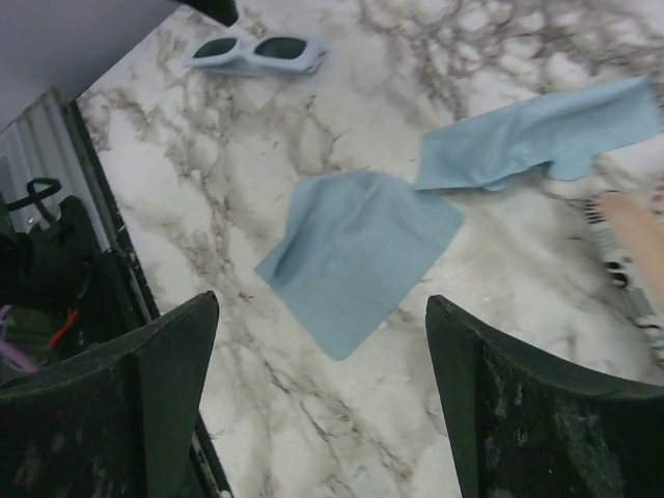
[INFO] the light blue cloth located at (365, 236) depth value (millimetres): 303
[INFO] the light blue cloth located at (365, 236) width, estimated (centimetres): 11
